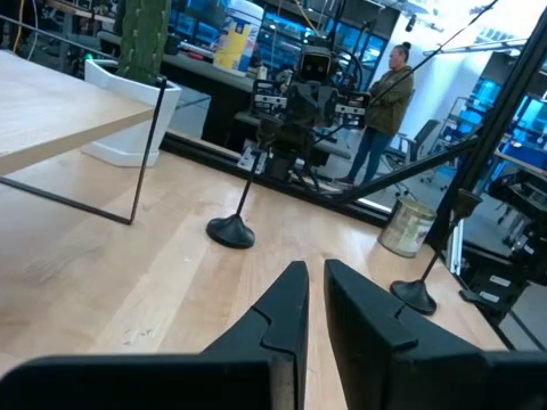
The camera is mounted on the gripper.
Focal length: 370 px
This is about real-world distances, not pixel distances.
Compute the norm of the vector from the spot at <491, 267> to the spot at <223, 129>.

0.790 meters

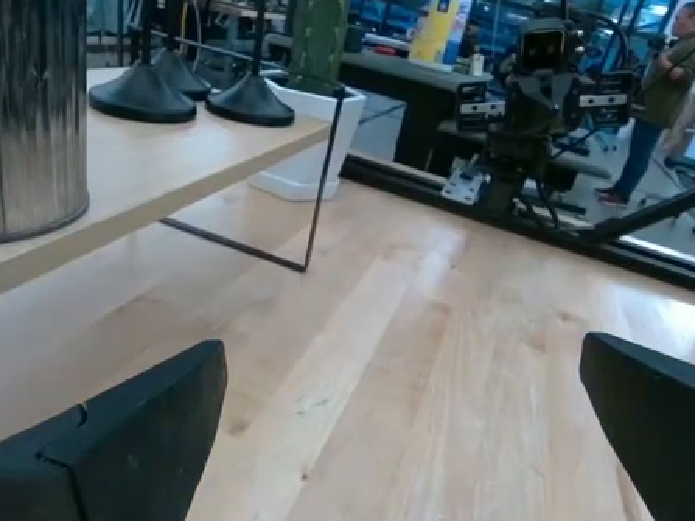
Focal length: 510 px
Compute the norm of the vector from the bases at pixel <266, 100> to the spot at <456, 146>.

0.777 meters

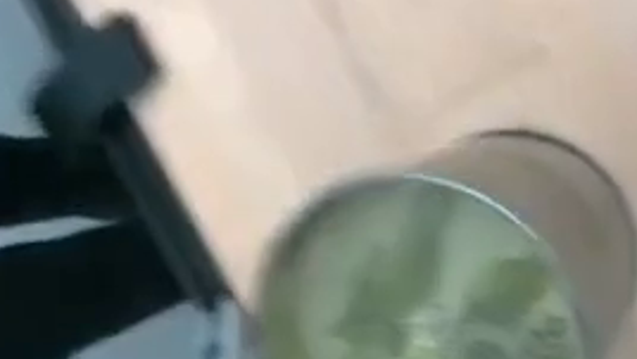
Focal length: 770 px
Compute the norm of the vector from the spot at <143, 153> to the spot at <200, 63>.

0.043 meters

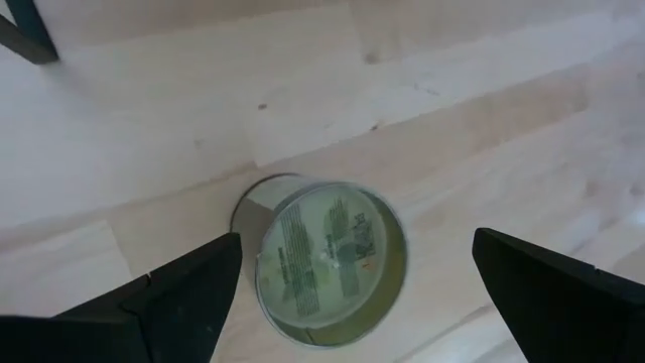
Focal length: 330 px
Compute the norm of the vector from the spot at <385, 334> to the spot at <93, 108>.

0.259 meters

